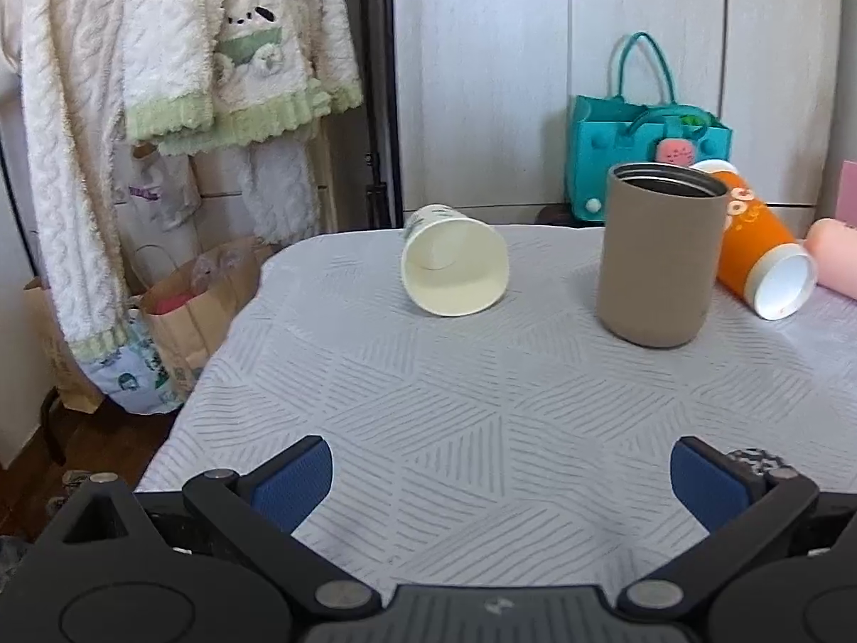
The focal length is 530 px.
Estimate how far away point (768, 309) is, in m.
0.356
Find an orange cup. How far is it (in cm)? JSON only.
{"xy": [763, 264], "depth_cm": 34.0}
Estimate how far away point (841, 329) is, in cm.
34.9
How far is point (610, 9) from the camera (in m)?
0.921
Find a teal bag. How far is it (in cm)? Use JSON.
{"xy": [609, 130], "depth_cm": 85.5}
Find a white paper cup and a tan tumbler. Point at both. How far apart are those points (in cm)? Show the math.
White paper cup: pixel (455, 258), depth ≈ 35.3 cm
Tan tumbler: pixel (664, 213), depth ≈ 28.1 cm
Offset across the image ≈ 12.2 cm
Depth offset = 35.3 - 28.1 = 7.2 cm
Total distance = sqrt(offset across the image^2 + depth offset^2) = sqrt(12.2^2 + 7.2^2) = 14.2 cm
